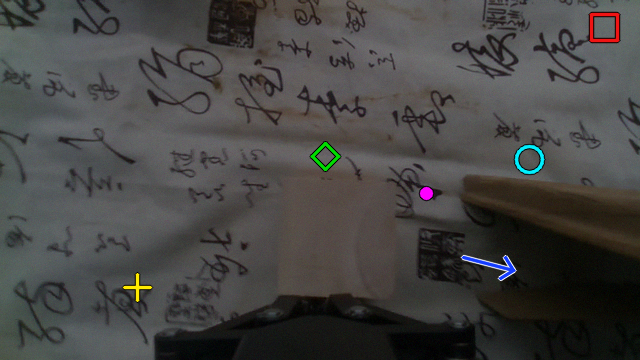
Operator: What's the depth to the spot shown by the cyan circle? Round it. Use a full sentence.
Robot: The spot shown by the cyan circle has a depth from the camera of 27 cm.
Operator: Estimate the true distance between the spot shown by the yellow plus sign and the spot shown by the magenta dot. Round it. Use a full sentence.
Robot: The distance from the spot shown by the yellow plus sign to the spot shown by the magenta dot is 18 cm.
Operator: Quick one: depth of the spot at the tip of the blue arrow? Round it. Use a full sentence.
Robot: The distance from the camera to the spot at the tip of the blue arrow is 27 cm.
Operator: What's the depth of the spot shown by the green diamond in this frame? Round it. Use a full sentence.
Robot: The distance from the camera to the spot shown by the green diamond is 27 cm.
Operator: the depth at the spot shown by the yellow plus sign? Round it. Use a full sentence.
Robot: Relative to the camera, the spot shown by the yellow plus sign sits at a depth of 26 cm.
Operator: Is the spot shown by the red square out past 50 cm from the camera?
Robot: No
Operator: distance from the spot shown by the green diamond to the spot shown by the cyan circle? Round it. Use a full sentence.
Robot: As the crow flies, the spot shown by the green diamond to the spot shown by the cyan circle is 12 cm.
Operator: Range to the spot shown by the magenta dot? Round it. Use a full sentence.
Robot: The camera sees the spot shown by the magenta dot at a depth of 27 cm.
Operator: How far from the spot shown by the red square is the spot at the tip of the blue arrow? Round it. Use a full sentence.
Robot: Going straight from the spot at the tip of the blue arrow to the spot shown by the red square covers 16 cm.
